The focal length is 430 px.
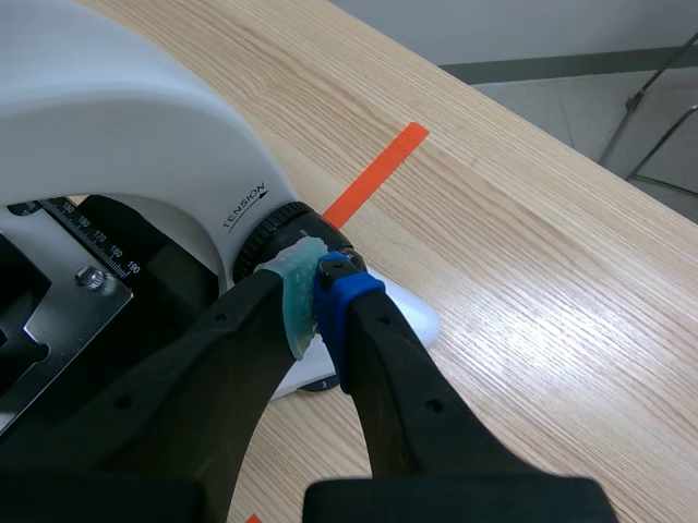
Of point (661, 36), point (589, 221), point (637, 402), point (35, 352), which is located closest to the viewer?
point (35, 352)

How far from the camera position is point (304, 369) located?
27.7 cm

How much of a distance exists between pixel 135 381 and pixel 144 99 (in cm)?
8.2

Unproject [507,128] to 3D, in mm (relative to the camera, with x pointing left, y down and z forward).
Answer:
(-141, -122, 394)

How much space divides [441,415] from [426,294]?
0.283m

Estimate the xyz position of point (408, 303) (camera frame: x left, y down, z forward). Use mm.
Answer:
(-35, 30, 288)

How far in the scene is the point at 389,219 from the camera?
36.8cm

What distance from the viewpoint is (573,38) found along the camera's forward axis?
4.061ft

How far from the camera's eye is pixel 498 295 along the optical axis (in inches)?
13.45

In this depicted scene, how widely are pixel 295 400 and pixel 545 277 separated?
221mm

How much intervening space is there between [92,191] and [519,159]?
35.1 cm

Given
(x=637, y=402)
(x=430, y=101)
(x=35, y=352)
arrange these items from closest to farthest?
(x=35, y=352), (x=637, y=402), (x=430, y=101)

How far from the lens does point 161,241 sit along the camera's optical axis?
168 mm

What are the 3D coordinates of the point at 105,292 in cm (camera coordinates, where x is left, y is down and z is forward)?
(9.1, 1.2, 15.4)

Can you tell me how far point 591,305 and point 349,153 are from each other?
0.792 ft

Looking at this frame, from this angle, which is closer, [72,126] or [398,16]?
[72,126]

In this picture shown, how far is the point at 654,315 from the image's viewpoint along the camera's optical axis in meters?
0.330

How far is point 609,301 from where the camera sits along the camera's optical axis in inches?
13.22

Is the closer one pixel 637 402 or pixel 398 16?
pixel 637 402

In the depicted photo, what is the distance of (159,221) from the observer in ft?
0.541

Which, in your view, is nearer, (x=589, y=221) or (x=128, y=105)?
(x=128, y=105)

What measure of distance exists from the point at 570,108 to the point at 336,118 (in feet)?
4.005

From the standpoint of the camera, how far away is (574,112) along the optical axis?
133.7cm
